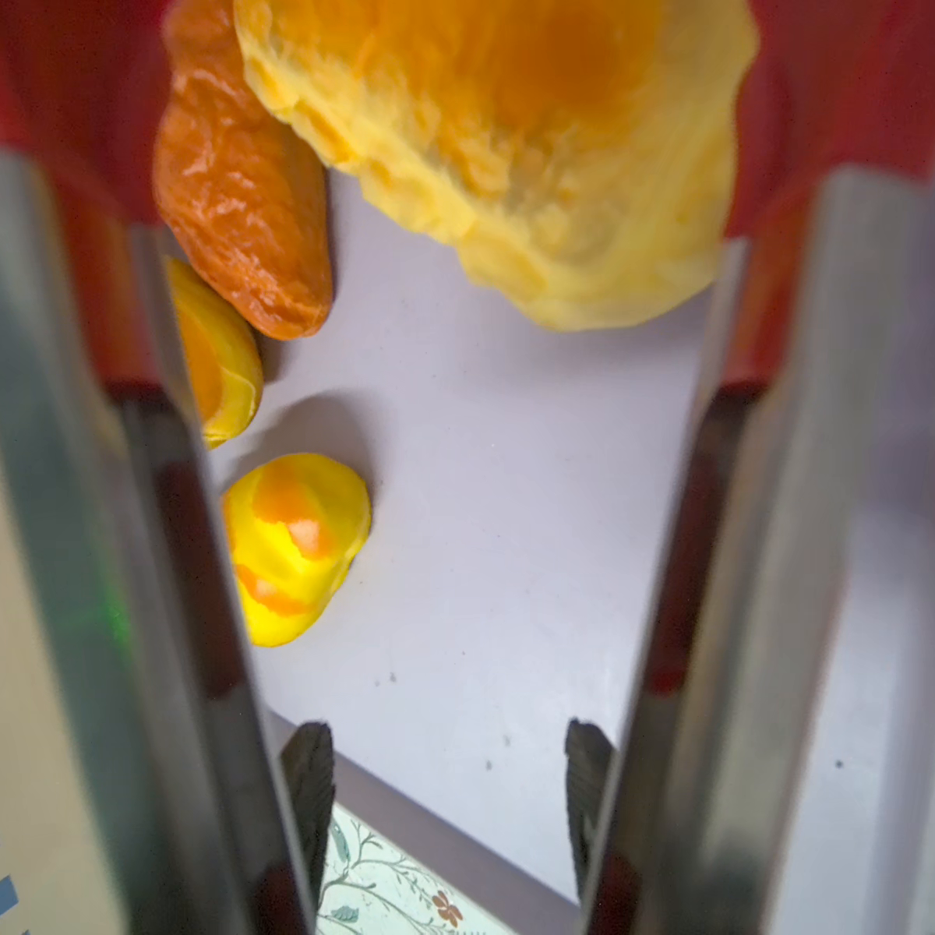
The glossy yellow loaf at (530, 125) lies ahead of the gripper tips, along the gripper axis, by 4 cm.
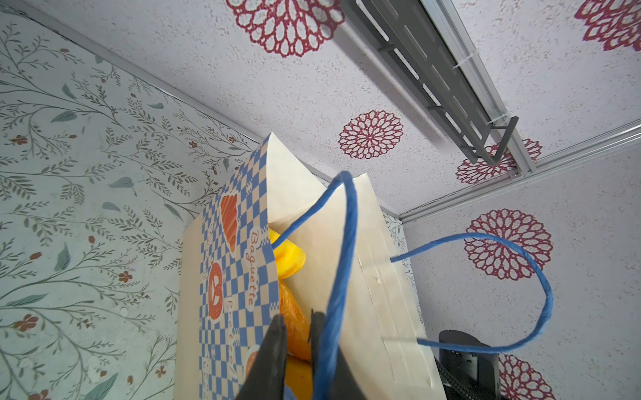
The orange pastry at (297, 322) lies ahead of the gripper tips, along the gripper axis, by 13 cm.
